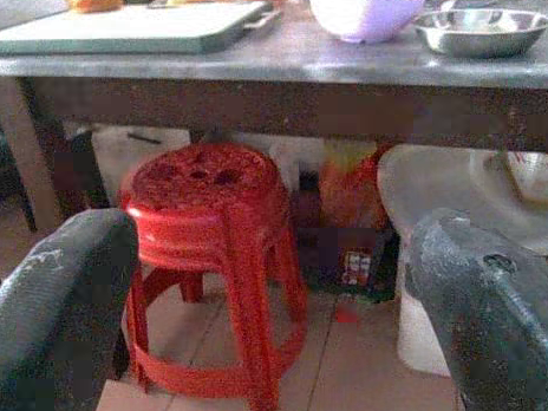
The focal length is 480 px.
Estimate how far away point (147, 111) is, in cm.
60.0
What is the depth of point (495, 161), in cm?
111.4
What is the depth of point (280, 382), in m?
1.024
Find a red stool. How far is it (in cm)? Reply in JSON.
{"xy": [207, 245], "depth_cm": 75.5}
